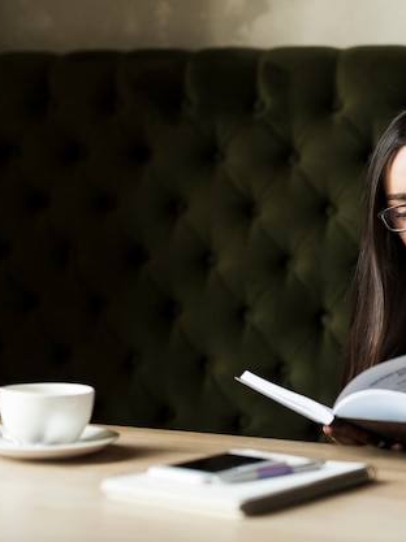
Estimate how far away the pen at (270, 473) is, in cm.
99.3
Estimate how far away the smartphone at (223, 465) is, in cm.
99.5
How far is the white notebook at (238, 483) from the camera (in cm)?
93.7
